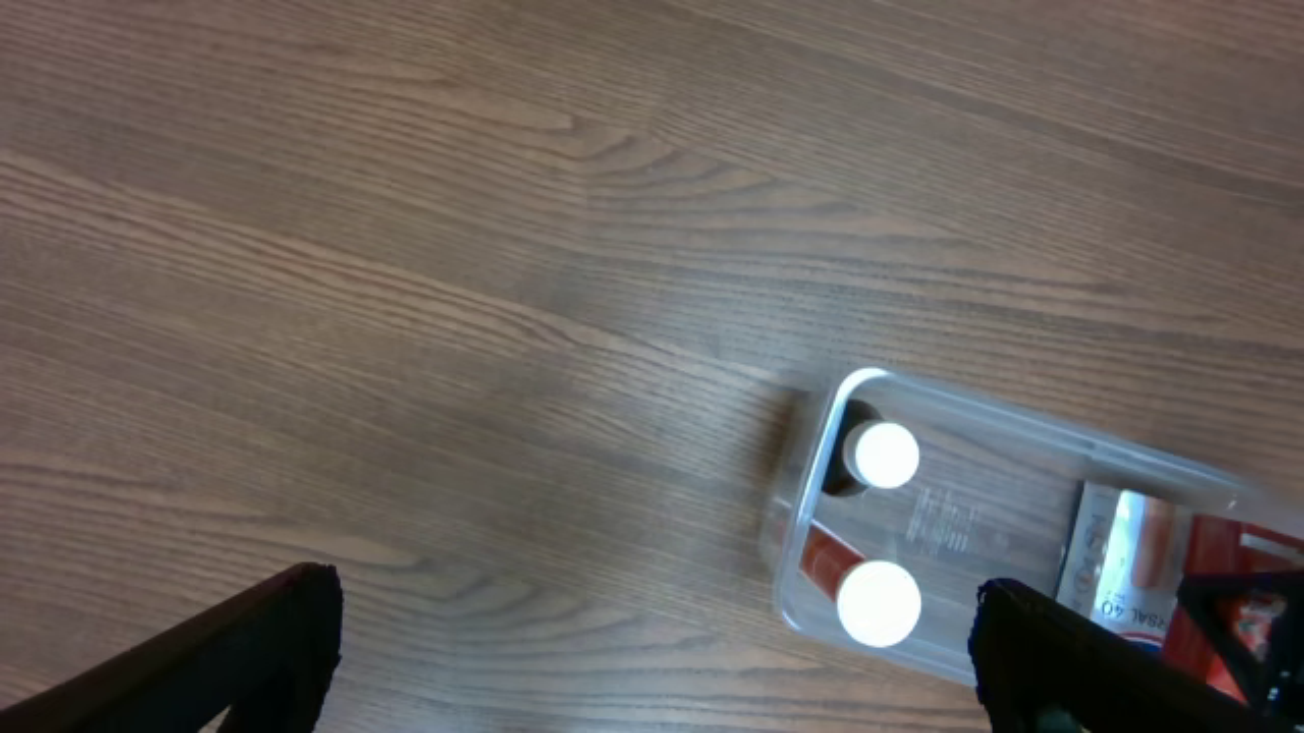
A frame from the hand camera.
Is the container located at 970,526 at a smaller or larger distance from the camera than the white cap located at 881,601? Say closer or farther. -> farther
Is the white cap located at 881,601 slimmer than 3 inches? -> Yep.
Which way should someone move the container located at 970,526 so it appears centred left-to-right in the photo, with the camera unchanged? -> left
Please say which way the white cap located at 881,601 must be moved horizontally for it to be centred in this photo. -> left
